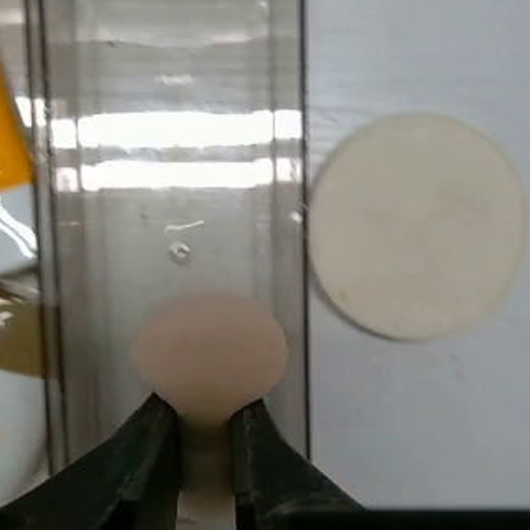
Question: How wide is the white oval compact seen at <418, 211>, so I know how far to open the claw in centimeters?
Answer: 8.6 centimetres

Question: In this picture, how far from the camera is the white oval compact seen at <418, 211> in centimeters?
Answer: 24.8 centimetres

